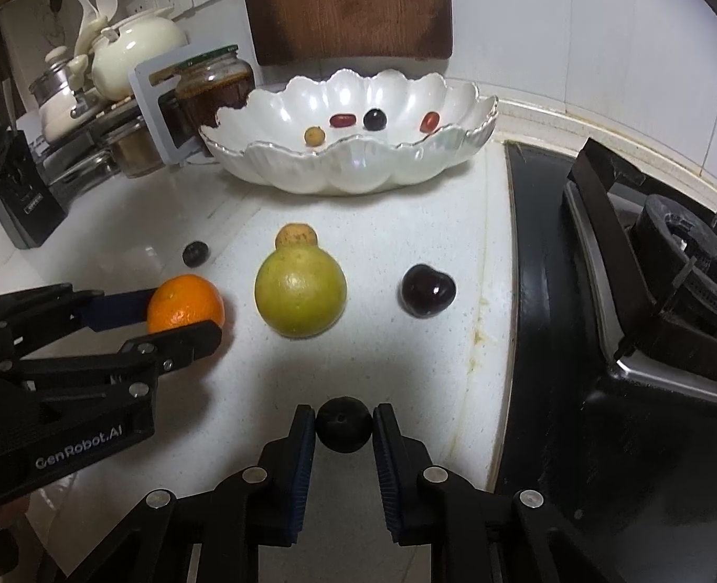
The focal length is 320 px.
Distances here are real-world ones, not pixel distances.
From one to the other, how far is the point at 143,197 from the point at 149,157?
9.7 cm

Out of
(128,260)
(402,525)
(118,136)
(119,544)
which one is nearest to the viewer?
(119,544)

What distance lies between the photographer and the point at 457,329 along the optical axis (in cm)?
16.8

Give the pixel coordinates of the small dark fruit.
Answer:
(343, 430)

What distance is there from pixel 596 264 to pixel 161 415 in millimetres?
283

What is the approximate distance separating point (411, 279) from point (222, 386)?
11.5cm

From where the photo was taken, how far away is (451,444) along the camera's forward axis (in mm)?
127

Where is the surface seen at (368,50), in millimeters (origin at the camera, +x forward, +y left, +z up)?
(324, -17, 304)

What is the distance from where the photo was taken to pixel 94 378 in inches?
3.21

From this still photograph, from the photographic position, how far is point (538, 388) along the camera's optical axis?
0.135m

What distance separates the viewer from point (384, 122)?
0.338 meters

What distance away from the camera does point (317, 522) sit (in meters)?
0.108

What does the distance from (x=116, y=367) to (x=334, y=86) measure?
414mm

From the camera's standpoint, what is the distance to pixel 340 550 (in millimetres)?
99

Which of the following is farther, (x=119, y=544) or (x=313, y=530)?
(x=313, y=530)

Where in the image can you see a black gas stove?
[654, 307]

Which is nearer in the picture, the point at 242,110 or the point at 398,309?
the point at 398,309

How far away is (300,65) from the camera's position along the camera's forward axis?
0.388 m

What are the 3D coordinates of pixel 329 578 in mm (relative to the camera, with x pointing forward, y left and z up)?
(91, 10, -114)
